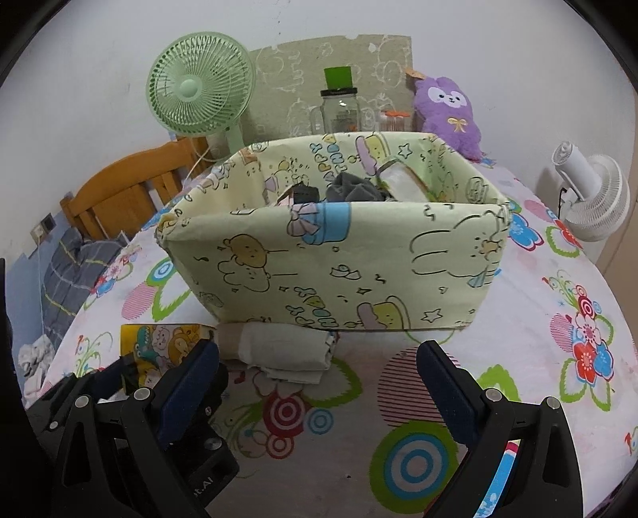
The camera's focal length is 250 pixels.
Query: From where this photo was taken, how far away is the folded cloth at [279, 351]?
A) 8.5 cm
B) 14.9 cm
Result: B
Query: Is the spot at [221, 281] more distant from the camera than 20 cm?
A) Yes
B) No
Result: B
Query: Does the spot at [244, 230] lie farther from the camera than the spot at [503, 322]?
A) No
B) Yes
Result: A
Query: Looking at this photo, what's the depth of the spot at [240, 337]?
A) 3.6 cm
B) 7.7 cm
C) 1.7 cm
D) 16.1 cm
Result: D
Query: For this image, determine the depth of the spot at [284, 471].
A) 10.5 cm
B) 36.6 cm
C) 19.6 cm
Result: A
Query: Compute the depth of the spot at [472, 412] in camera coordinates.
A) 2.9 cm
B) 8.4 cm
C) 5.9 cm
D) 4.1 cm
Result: C
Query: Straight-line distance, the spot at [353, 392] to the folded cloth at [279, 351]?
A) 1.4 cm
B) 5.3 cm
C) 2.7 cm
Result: B
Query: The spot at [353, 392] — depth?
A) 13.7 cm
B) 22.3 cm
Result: A
